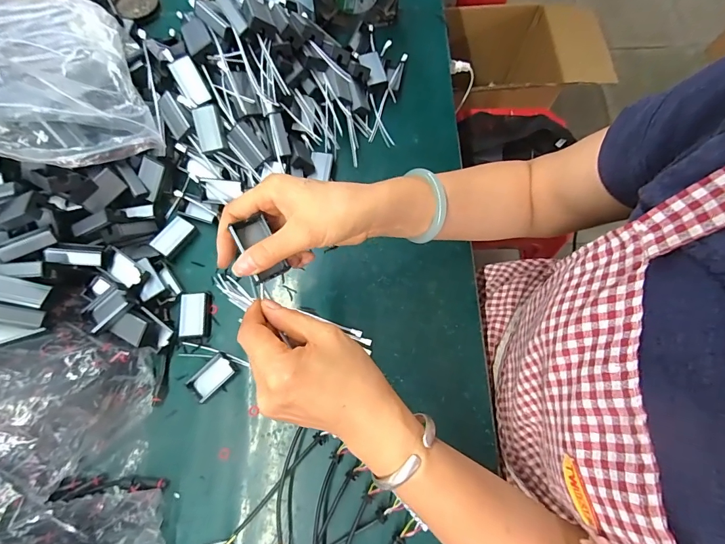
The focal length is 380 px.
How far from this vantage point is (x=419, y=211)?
0.336 meters

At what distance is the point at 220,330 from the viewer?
447 mm

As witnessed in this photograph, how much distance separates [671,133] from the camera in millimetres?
240

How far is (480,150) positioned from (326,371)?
1.958 ft

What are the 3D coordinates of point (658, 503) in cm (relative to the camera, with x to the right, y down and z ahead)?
(14.7, 11.5, 18.8)

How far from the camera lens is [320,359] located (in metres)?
0.247

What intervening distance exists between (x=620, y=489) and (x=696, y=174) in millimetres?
181

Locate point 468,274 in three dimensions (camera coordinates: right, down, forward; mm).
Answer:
(128, 3, 458)

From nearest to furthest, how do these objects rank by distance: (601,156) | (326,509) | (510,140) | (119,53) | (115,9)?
(601,156) → (326,509) → (119,53) → (115,9) → (510,140)

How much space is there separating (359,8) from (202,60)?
24.2 centimetres

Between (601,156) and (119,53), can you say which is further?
(119,53)

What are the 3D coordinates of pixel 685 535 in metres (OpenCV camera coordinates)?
(0.161, 0.131, 0.189)

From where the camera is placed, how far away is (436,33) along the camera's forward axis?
22.61 inches

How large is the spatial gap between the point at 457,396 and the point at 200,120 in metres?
0.436

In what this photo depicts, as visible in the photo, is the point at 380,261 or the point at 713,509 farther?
the point at 380,261

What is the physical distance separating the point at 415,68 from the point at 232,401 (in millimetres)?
512

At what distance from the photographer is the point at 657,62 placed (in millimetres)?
1461

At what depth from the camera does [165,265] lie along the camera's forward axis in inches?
18.27

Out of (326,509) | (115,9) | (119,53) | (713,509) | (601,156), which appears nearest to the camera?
(713,509)

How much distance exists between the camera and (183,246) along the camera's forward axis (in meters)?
0.479

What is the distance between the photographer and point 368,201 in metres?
0.296

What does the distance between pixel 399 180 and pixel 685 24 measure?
177.2 centimetres

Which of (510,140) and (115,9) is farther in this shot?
(510,140)
